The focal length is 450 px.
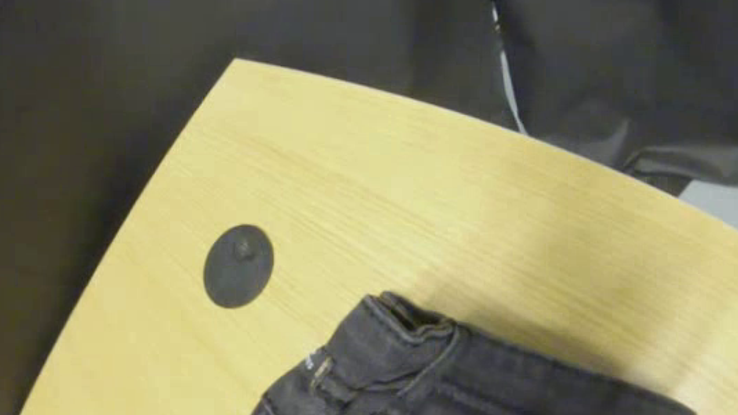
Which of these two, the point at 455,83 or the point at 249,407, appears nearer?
the point at 249,407

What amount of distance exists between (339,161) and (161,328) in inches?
7.14

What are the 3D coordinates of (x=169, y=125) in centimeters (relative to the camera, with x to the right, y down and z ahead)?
(-16.9, -8.5, 35.2)

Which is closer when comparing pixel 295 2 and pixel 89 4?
pixel 89 4

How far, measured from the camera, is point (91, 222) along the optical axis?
0.33 meters

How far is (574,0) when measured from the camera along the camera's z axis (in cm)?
55.7

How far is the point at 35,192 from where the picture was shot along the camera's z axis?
0.27 metres

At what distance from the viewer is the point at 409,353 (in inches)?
6.42

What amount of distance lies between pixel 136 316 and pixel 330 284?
169 mm

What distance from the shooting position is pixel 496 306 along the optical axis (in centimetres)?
19.5

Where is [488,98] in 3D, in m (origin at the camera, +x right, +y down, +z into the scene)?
(0.218, -0.215, 0.748)

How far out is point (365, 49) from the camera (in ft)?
1.52

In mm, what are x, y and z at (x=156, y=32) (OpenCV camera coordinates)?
(-159, -164, 301)

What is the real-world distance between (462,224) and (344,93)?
0.14m

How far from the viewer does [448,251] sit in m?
0.22

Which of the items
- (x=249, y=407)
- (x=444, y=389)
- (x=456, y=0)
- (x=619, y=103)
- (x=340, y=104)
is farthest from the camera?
(x=619, y=103)

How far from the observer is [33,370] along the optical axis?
0.32m

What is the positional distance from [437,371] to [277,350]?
11.0 centimetres

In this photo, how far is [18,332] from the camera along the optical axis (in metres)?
0.29

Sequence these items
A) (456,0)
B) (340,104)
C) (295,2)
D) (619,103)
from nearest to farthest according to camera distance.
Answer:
1. (340,104)
2. (295,2)
3. (456,0)
4. (619,103)

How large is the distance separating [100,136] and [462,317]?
303 mm

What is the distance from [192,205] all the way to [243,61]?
156 millimetres

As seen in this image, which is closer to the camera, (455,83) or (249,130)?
(249,130)
